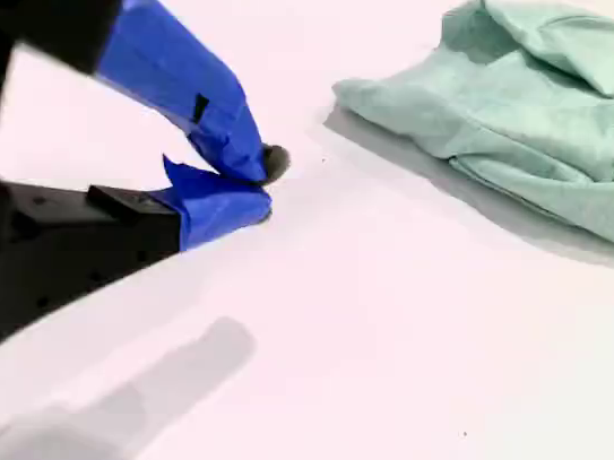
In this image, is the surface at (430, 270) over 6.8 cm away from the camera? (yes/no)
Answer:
yes
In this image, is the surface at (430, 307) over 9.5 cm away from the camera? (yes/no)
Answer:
yes
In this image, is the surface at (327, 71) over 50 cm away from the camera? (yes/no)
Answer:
no
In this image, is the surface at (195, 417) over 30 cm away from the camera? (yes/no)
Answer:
no
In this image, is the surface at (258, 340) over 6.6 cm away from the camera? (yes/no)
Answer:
yes
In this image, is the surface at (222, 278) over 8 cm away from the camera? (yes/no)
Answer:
yes
